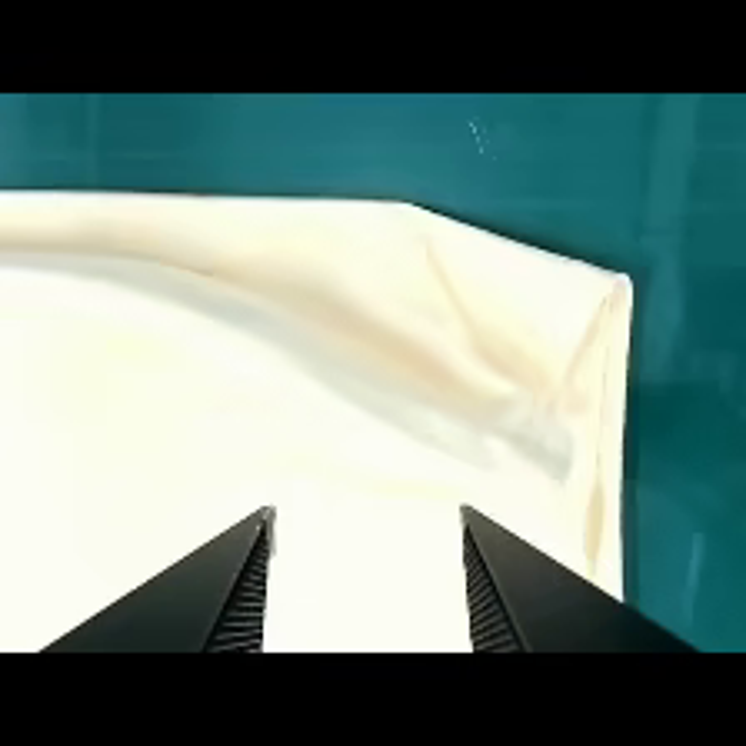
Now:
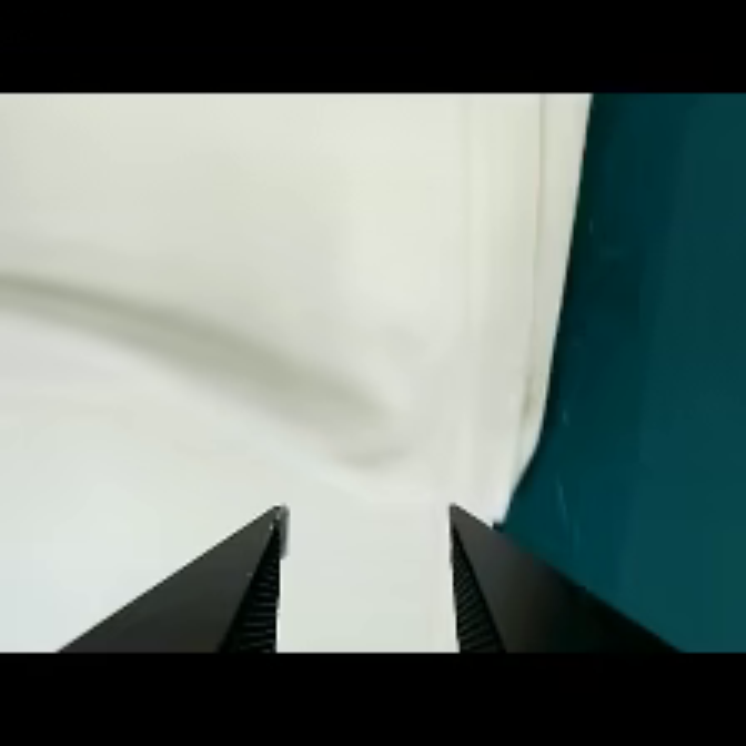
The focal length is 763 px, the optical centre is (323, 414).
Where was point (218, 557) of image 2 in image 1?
on the gripper
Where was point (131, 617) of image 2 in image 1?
on the gripper
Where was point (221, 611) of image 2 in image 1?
on the gripper
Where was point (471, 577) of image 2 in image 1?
on the gripper
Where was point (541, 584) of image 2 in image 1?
on the gripper
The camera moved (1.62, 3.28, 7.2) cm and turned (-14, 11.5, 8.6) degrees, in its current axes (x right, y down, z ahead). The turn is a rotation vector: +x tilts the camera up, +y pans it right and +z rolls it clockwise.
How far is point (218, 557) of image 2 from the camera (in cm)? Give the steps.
Match in image 1: it moves with the camera, so can't triangulate
Depth by eye ≈ 13.9 cm
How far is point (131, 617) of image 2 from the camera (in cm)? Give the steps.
Match in image 1: it moves with the camera, so can't triangulate
Depth by eye ≈ 11.5 cm
